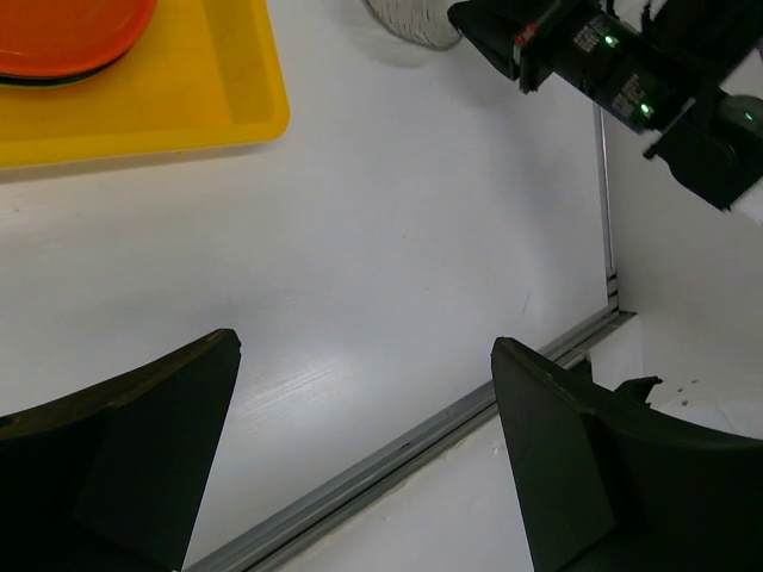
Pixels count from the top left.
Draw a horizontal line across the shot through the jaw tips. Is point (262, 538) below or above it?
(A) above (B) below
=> B
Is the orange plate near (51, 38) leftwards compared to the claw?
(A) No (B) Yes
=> B
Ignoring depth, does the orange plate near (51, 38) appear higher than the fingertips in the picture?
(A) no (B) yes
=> B
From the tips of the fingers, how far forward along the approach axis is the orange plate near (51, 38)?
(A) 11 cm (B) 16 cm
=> B
